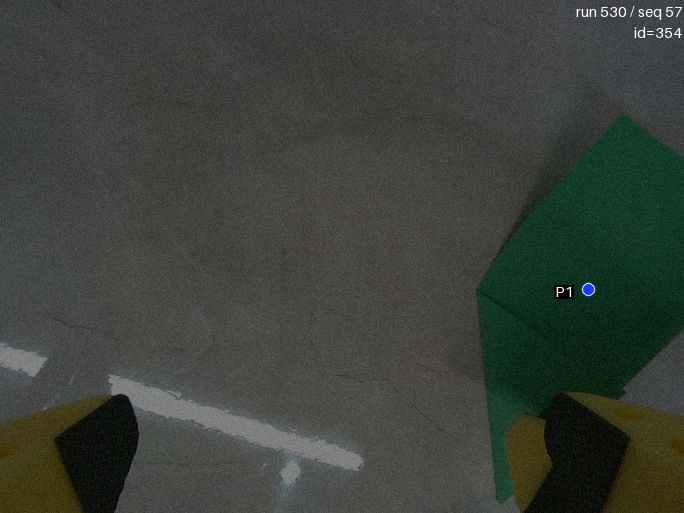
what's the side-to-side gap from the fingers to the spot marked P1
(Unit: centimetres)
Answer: 13.0 centimeters right or so.
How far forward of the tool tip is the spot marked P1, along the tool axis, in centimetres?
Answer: About 11.8 centimeters, forward only.
